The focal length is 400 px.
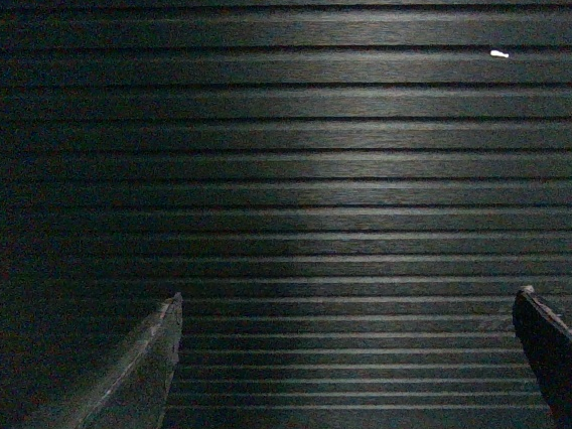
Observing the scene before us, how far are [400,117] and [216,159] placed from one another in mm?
127

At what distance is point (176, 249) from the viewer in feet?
1.066

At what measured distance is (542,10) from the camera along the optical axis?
22.9 cm

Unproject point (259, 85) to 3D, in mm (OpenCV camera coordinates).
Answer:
(-16, -82, 259)

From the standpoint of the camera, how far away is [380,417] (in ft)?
1.398

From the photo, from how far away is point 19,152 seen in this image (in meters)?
0.288

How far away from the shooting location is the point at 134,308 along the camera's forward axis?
352 millimetres

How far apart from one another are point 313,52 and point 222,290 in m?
0.202

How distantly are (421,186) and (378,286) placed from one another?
97 mm

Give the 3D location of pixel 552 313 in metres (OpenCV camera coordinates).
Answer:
(0.058, 0.022, 0.086)

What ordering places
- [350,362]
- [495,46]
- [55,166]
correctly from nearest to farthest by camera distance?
[495,46] → [55,166] → [350,362]

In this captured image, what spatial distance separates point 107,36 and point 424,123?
203 millimetres

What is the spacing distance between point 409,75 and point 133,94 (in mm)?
174

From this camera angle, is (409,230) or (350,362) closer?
(409,230)

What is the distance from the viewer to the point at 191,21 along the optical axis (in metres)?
0.242

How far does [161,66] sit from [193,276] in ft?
0.537

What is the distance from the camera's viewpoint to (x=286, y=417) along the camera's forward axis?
1.422 ft

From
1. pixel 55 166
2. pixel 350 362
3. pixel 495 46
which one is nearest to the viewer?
pixel 495 46

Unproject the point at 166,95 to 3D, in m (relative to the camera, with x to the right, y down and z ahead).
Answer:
(-0.076, -0.076, 0.265)

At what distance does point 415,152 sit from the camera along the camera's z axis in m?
0.279

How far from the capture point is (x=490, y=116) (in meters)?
0.260

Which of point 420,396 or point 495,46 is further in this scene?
point 420,396

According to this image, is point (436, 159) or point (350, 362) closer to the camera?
point (436, 159)
